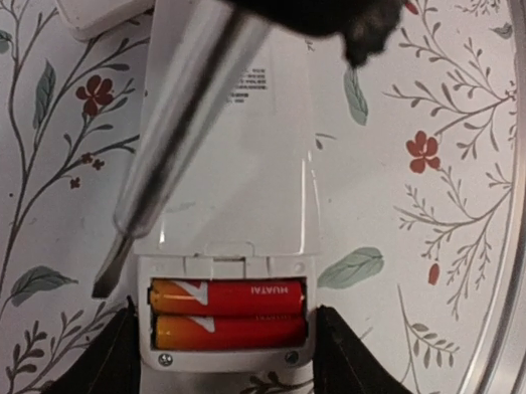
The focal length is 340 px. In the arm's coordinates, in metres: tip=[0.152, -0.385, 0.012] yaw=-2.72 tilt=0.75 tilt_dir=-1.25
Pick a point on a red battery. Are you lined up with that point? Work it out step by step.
Red battery: at (191, 298)
Spot straight below the gripper: (226, 325)
Gap right in the image ≈ -0.011 m
Gap up in the image ≈ 0.010 m
Image right, in the arm's axes = (cos(yaw), sin(yaw)) = (cos(-2.72), sin(-2.72)) = (-0.912, -0.409)
Image up, in the arm's axes = (-sin(yaw), cos(yaw)) = (0.409, -0.912)
Move = gap right * image right + gap up * image up = -0.011 * (-0.912, -0.409) + 0.010 * (0.409, -0.912) = (0.014, -0.005) m
New position = tip + move = (0.152, -0.385) + (0.014, -0.005) = (0.166, -0.390) m
Length of the move = sqrt(0.014^2 + (-0.005)^2) = 0.015 m
Lined up (within 0.02 m)? 0.015 < 0.02, so yes
